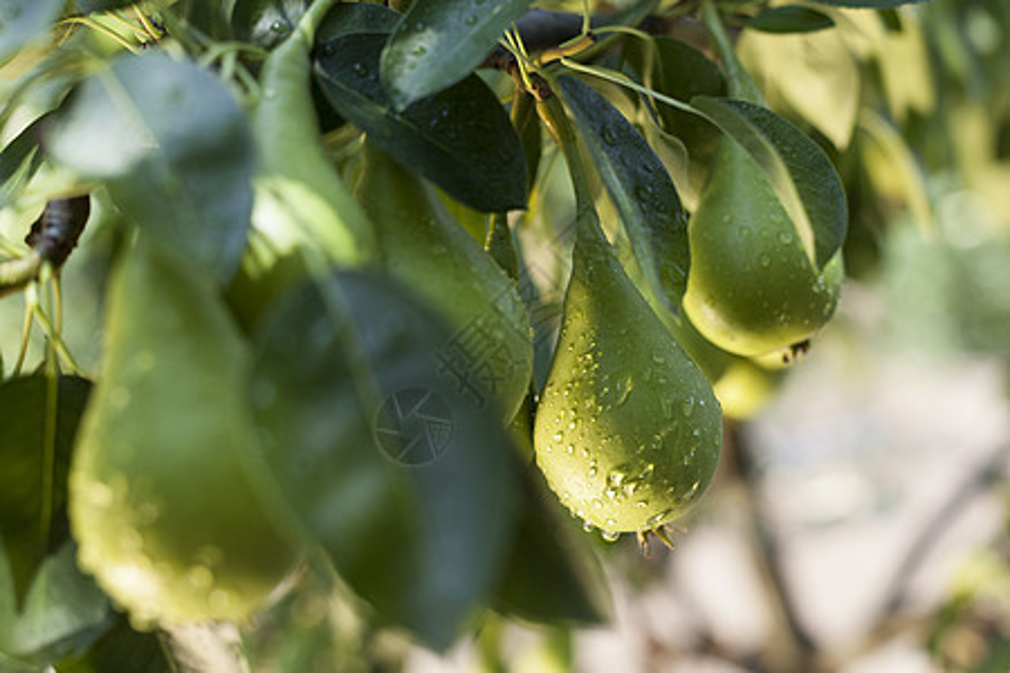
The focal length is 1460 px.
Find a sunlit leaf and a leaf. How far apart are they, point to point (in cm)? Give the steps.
Sunlit leaf: at (636, 189), depth ≈ 44.9 cm
Leaf: at (387, 449), depth ≈ 30.6 cm
Offset in the image plane ≈ 9.5 cm
Depth offset = 44.9 - 30.6 = 14.3 cm
Straight-line distance = √(offset in the image plane² + depth offset²) = √(9.5² + 14.3²) = 17.2 cm
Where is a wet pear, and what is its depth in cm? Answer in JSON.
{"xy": [176, 456], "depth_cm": 32.1}
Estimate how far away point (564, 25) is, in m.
0.566
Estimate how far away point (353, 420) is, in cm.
30.2
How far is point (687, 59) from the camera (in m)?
0.554
